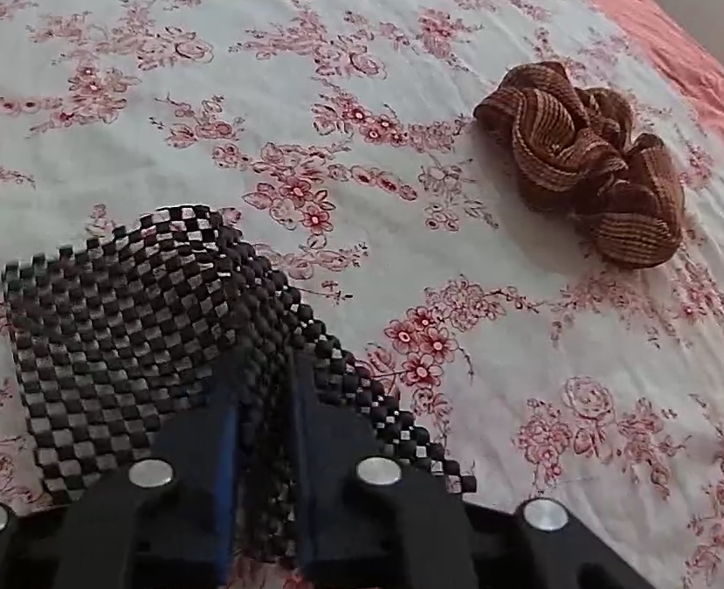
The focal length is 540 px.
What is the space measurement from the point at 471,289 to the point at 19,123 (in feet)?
0.57

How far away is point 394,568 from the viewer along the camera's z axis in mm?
66

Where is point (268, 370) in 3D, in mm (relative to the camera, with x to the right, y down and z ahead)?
(-22, 18, 125)

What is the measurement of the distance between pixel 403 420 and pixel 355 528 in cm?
6.2

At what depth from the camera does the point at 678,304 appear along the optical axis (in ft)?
0.65

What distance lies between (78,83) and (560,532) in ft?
0.72

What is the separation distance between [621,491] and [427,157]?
140 millimetres

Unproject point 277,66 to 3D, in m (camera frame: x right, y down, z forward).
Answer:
(-0.035, -0.098, 0.217)

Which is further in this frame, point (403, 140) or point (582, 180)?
point (403, 140)

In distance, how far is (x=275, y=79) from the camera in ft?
0.69

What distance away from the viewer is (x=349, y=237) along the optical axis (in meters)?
0.17

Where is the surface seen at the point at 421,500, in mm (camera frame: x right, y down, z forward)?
(10, 31, 76)

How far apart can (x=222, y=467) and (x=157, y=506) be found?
0.044 feet

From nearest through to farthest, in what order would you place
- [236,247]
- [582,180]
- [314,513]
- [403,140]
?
[314,513] < [236,247] < [582,180] < [403,140]

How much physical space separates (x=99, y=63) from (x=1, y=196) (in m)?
0.08

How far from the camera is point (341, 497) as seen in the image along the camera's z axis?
0.08 meters

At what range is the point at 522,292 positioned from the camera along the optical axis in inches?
7.00

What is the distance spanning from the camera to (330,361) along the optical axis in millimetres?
136

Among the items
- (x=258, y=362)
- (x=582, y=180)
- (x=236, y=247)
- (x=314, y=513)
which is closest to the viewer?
(x=314, y=513)

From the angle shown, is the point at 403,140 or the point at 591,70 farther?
the point at 591,70

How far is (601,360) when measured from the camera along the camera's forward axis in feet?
0.56

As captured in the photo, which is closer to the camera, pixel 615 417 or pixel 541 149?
pixel 615 417

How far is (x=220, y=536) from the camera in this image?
70mm
